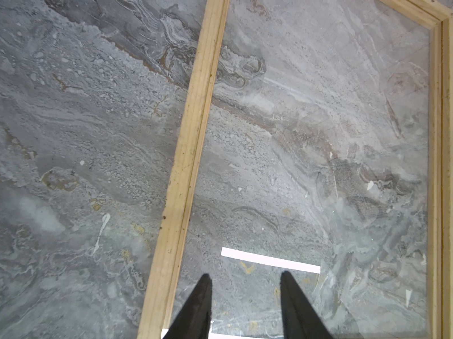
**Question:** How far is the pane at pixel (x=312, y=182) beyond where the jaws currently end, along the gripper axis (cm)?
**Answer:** 11.5

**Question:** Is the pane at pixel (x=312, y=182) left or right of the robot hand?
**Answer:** right

